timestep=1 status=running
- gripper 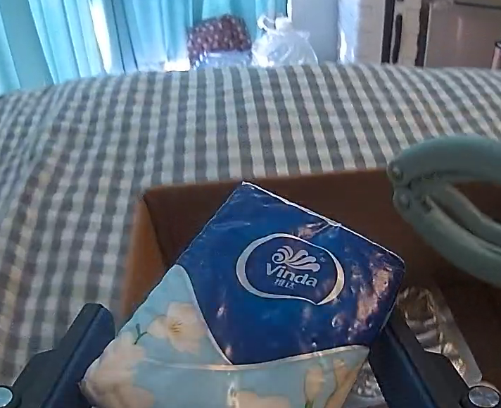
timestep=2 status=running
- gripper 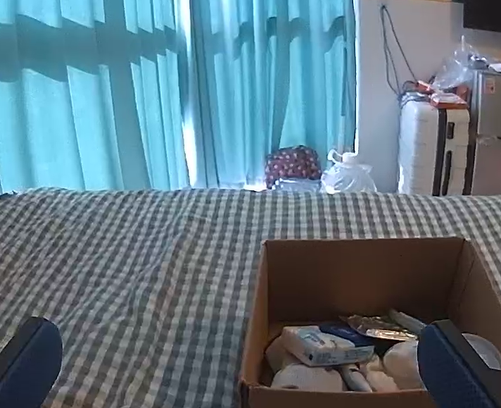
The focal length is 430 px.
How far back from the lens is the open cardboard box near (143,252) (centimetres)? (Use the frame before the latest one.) approx. 17.9 centimetres
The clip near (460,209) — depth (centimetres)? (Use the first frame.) approx. 15.5 centimetres
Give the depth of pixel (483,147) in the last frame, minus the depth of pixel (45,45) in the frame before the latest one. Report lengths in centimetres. 48.2 centimetres
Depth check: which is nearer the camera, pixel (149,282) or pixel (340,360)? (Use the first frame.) pixel (340,360)
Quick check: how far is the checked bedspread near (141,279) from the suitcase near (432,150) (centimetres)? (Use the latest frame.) approx. 162.9 centimetres
